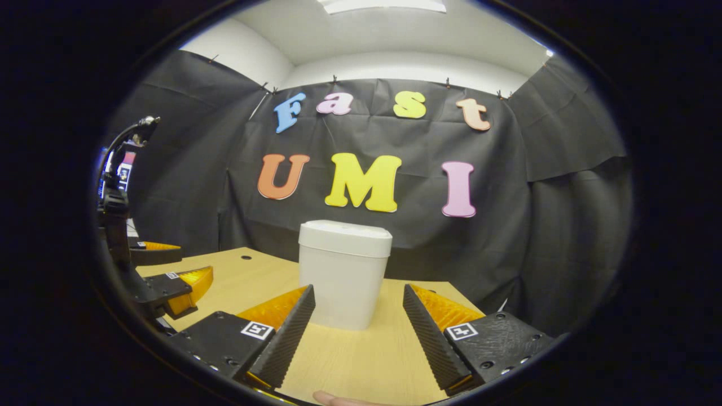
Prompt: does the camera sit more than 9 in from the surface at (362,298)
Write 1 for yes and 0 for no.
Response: 1

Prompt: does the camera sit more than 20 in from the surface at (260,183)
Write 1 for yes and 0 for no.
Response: 1

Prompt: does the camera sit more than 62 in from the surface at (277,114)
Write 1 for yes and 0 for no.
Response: 0

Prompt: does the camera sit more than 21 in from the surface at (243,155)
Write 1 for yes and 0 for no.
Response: 1

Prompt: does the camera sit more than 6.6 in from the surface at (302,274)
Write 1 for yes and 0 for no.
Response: 1

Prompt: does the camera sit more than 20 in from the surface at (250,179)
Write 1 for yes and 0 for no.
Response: 1

